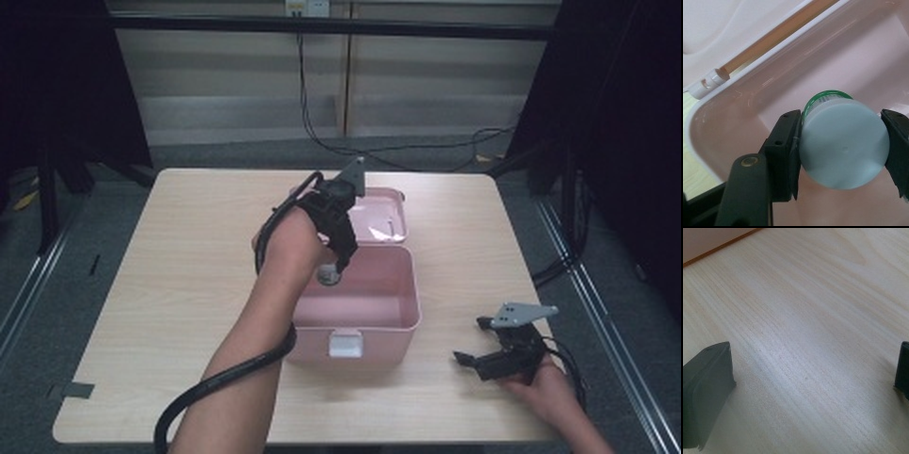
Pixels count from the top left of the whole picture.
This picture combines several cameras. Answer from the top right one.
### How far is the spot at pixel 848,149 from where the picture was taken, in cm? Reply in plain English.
The estimated depth of the spot at pixel 848,149 from the camera is 8.7 cm.

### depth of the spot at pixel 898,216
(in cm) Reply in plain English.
The estimated depth of the spot at pixel 898,216 from the camera is 15.2 cm.

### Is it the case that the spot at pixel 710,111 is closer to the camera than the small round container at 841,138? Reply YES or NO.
NO

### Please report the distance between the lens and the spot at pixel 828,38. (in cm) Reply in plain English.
Looking through the camera, the spot at pixel 828,38 is about 23.2 cm away.

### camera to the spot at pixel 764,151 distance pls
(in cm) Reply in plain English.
In this image, the depth of the spot at pixel 764,151 is roughly 7.6 cm.

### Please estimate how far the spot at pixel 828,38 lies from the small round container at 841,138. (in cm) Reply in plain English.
The distance separating the spot at pixel 828,38 and the small round container at 841,138 is roughly 17.6 cm.

